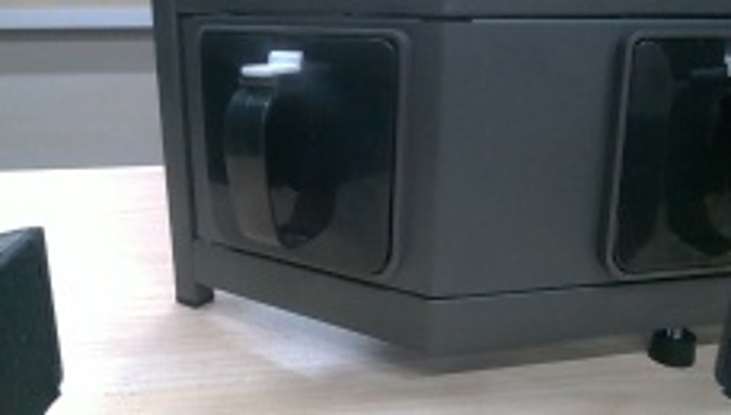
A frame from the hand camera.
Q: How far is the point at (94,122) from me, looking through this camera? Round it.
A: About 153 cm from the camera.
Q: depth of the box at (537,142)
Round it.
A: About 17 cm from the camera.
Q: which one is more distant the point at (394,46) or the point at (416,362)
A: The point at (416,362), I'd say.
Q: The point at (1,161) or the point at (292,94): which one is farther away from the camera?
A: The point at (1,161), it's more distant.
